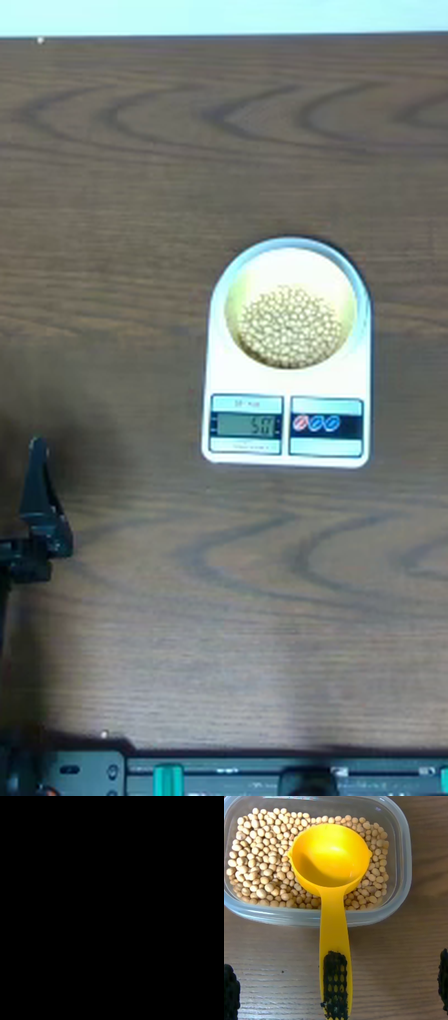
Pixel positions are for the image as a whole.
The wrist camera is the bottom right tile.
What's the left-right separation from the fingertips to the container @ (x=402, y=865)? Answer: 6 centimeters to the right
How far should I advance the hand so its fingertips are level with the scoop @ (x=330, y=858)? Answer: Approximately 12 centimeters
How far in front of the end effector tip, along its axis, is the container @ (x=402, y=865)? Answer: Approximately 9 centimeters
